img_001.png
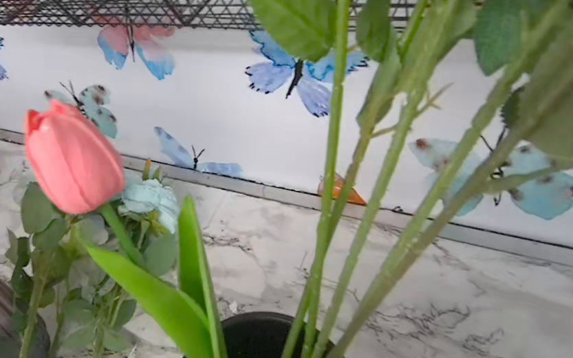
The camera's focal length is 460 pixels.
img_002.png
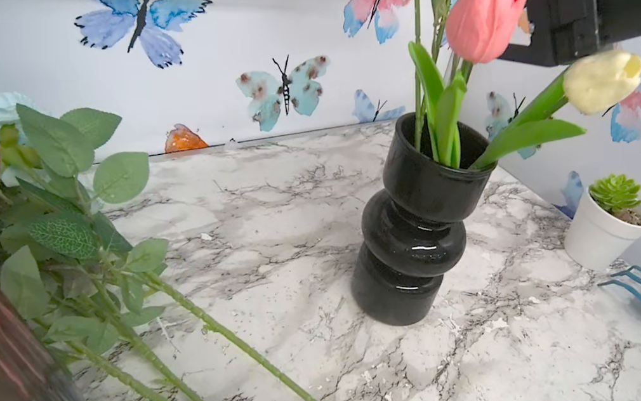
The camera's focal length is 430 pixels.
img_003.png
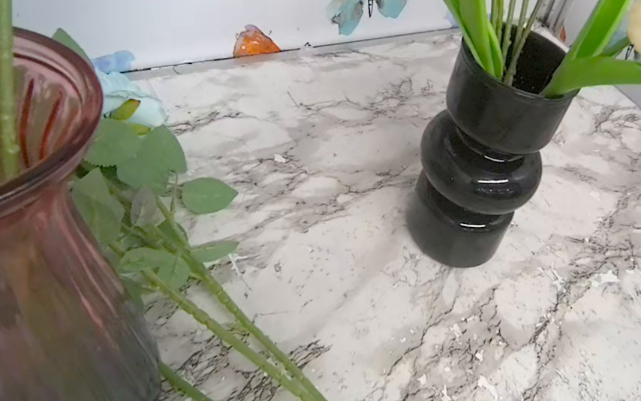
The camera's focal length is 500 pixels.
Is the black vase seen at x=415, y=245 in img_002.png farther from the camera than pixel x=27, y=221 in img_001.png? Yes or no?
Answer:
no
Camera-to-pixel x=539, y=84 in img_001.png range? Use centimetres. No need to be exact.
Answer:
15 centimeters
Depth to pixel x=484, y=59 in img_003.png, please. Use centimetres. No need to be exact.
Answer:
32 centimeters
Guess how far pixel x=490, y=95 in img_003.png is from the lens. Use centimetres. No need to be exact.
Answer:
33 centimeters
